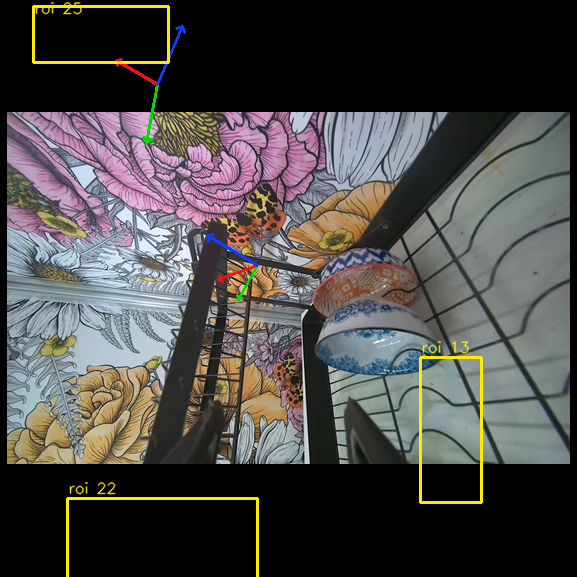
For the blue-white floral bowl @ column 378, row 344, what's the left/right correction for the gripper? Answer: Right: 4.9 inches.
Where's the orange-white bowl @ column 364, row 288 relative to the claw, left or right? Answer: Right.
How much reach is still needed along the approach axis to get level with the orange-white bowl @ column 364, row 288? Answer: 4.7 inches.
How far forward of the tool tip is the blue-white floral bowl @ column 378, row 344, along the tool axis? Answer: 5.8 inches.
